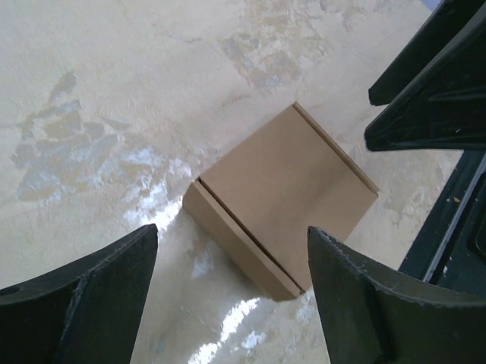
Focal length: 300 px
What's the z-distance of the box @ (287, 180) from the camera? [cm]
Roughly 21.2 cm.

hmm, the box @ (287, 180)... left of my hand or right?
Right.

